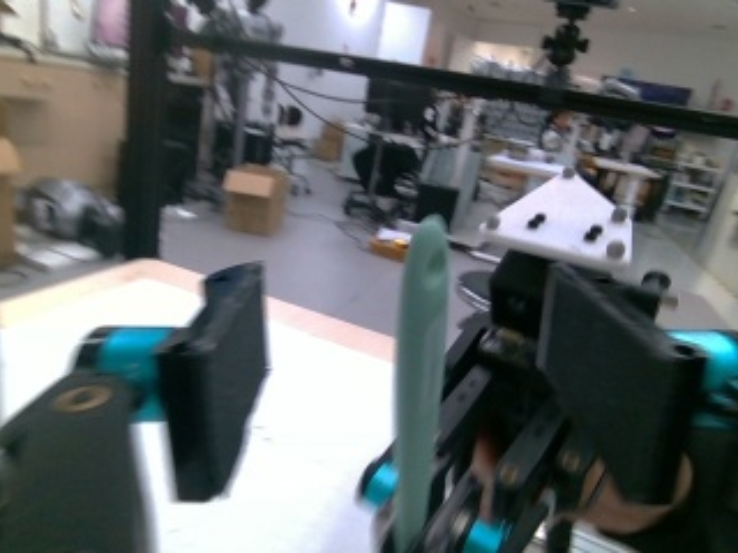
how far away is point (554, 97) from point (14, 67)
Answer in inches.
about 97.7 in
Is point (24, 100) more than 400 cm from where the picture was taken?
no
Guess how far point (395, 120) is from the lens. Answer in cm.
about 371.0 cm
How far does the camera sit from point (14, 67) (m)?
about 2.281 m
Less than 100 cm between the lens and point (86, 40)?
no
